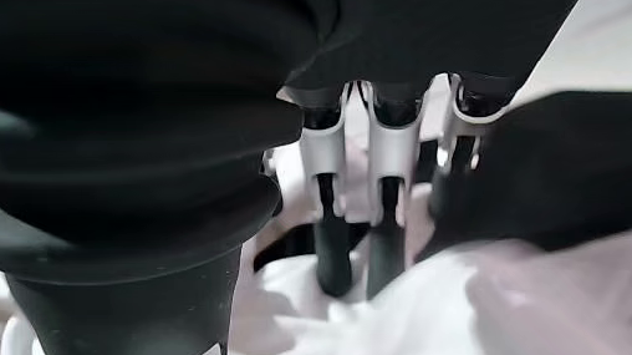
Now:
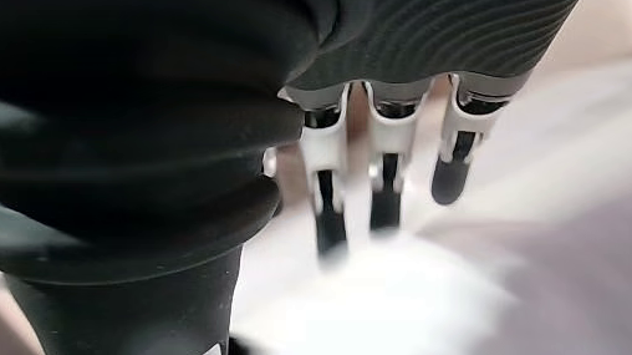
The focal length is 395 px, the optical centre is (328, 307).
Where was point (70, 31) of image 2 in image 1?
on the gripper
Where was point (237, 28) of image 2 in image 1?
on the gripper
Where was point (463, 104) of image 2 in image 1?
on the gripper
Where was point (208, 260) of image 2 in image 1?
on the gripper
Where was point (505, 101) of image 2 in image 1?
on the gripper
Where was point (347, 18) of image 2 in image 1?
on the gripper
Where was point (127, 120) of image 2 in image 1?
on the gripper
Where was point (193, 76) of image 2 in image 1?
on the gripper
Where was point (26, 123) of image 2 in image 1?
on the gripper
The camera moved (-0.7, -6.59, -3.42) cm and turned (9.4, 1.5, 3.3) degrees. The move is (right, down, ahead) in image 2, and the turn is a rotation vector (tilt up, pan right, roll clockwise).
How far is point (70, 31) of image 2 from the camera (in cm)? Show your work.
Same point in image 1: it moves with the camera, so can't triangulate
Depth ≈ 4.0 cm
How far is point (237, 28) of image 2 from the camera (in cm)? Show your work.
Same point in image 1: it moves with the camera, so can't triangulate
Depth ≈ 5.0 cm
